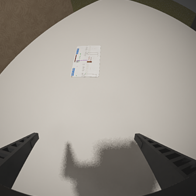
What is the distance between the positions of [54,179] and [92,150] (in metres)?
0.082

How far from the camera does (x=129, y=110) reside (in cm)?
17.6

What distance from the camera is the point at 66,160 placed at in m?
0.150

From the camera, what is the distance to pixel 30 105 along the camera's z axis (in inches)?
7.39

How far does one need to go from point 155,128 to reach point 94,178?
122mm

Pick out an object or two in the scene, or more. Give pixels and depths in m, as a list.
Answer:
- card [86, 62]: 0.216 m

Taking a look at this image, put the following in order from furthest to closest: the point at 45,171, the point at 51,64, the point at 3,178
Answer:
the point at 51,64
the point at 45,171
the point at 3,178

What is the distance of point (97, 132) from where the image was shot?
0.544ft

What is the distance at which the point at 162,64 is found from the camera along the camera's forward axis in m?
0.209

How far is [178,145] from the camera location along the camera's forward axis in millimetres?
147

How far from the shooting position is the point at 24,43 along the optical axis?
0.488 metres

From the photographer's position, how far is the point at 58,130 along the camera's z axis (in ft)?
0.554

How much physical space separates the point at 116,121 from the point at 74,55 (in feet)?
0.530

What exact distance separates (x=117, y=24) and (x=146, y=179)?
360 millimetres

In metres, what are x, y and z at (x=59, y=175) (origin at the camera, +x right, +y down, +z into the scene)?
(-0.058, 0.123, 0.140)

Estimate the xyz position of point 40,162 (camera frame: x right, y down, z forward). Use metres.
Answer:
(-0.092, 0.108, 0.148)

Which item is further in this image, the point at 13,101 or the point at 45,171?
the point at 13,101

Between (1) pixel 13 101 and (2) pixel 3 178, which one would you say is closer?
(2) pixel 3 178
